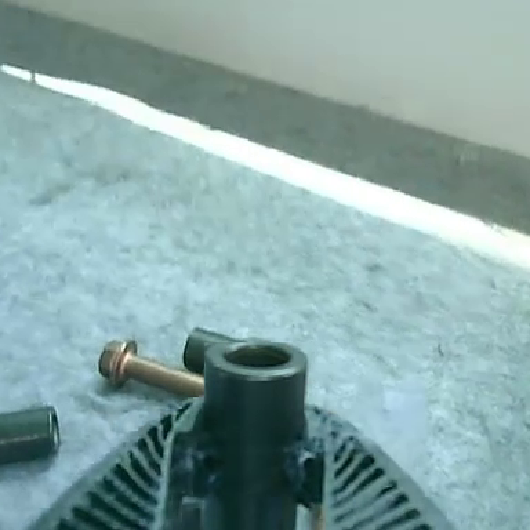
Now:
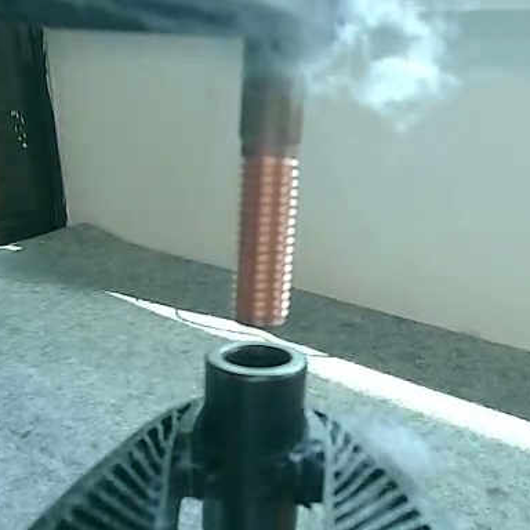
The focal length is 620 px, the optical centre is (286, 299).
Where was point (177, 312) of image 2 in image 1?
[33, 76]
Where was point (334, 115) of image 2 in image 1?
out of view
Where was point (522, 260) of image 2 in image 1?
[424, 21]
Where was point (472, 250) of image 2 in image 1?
[372, 8]
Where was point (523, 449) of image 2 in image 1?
[406, 226]
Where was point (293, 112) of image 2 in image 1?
moved
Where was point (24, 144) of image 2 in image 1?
out of view
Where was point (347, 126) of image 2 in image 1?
out of view
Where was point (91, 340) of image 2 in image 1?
out of view
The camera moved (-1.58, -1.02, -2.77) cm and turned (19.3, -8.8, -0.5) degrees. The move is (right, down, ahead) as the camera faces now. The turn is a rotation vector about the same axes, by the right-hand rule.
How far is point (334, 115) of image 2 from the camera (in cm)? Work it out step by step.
In image 1: out of view, so can't triangulate
Estimated depth: about 52.9 cm
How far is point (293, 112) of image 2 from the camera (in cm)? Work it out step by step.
In image 1: it moved, so can't triangulate
Estimated depth: about 8.8 cm
